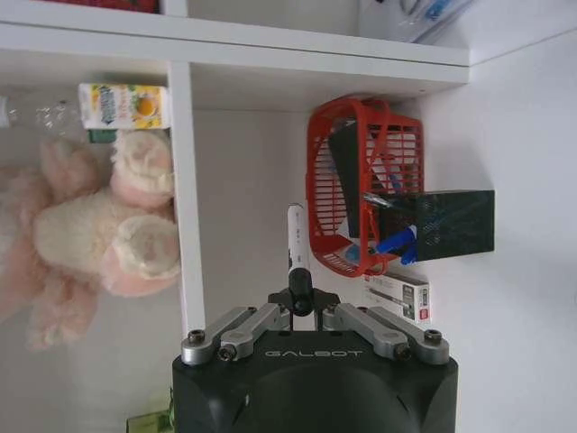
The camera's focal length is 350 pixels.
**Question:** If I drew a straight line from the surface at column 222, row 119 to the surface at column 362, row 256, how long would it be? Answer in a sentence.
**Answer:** The distance separating the surface at column 222, row 119 and the surface at column 362, row 256 is roughly 29.6 cm.

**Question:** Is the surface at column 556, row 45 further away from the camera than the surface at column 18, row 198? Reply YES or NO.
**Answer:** NO.

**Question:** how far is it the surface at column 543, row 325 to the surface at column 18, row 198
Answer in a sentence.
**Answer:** The distance separating the surface at column 543, row 325 and the surface at column 18, row 198 is roughly 57.1 cm.

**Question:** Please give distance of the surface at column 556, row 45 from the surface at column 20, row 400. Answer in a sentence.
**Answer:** The real-world distance between the surface at column 556, row 45 and the surface at column 20, row 400 is approximately 77.1 cm.

